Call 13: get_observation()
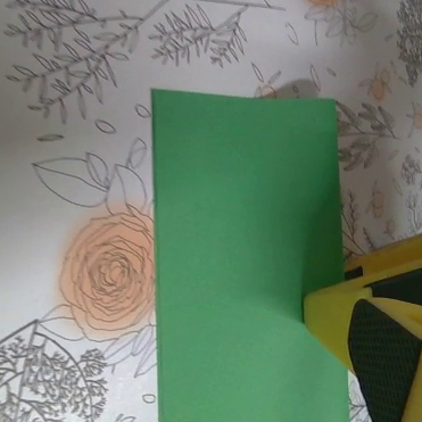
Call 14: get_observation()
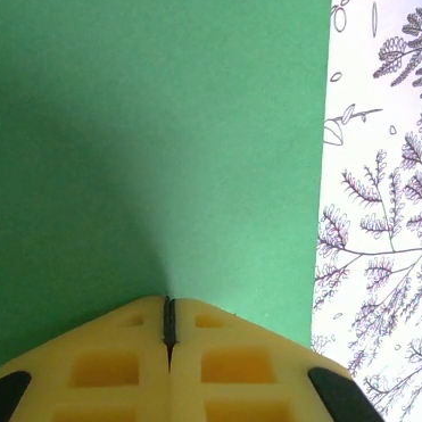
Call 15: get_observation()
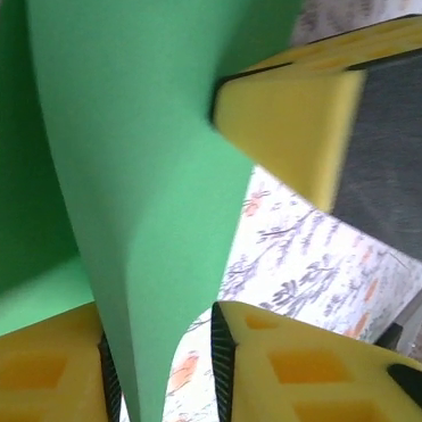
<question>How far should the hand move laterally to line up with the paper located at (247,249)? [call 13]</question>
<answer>3.3 centimetres to the right</answer>
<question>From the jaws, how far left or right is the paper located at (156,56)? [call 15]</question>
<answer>0.3 centimetres to the left</answer>
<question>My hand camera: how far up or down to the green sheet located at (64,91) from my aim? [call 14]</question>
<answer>5.1 centimetres up</answer>
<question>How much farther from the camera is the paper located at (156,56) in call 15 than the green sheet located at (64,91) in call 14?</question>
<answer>3.4 centimetres</answer>
